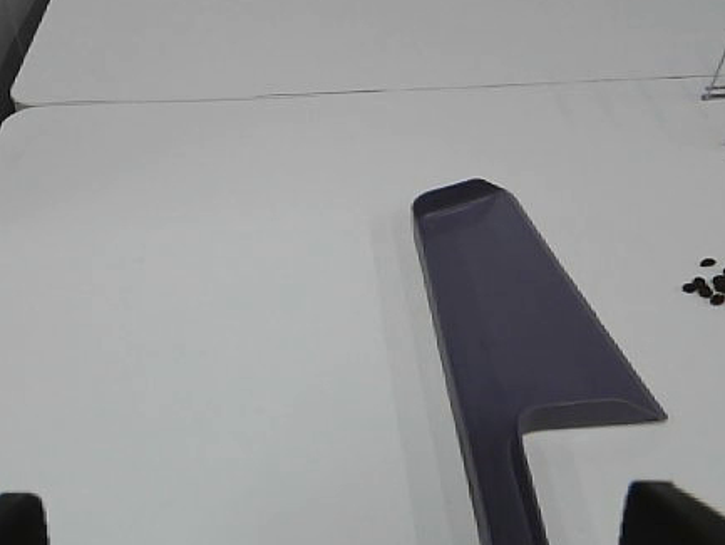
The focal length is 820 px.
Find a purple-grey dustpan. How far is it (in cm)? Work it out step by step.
Position in the image: (518, 321)
Endpoints: (461, 447), (659, 405)
Span in the image = √((659 - 461)² + (447 - 405)²) = 202 px
True span ≈ 11.8 cm
Distance from the camera = focal length × true span / span in the image = 820 × 11.8 / 202 = 47.9 cm
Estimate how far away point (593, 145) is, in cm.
62.9
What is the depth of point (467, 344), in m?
0.498
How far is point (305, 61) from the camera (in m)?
0.719
